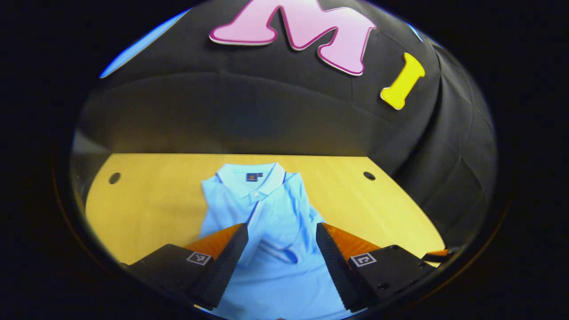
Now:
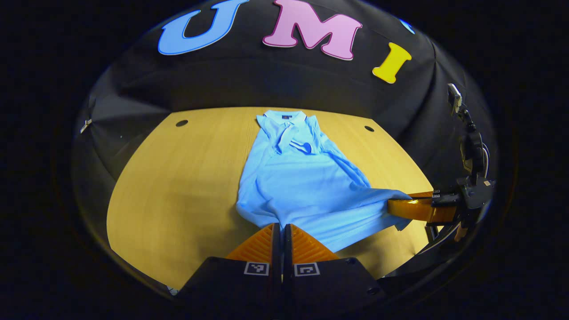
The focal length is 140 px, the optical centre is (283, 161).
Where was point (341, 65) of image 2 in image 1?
[345, 83]
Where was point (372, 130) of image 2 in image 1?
[373, 177]
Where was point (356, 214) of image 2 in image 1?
out of view
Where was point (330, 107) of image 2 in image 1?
[319, 149]
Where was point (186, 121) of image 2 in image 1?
[120, 175]
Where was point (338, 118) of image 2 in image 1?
[330, 165]
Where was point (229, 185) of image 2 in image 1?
out of view
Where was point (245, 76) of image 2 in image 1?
[182, 106]
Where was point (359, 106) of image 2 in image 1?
[357, 144]
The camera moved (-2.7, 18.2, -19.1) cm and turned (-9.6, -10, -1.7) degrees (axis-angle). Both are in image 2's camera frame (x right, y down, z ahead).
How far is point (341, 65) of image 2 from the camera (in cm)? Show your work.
Match in image 1: (345, 83)
Lens distortion: too large to triangulate
Estimated depth ≈ 40.4 cm
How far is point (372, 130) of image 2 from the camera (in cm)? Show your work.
Match in image 1: (373, 177)
Lens distortion: too large to triangulate
Estimated depth ≈ 58.1 cm
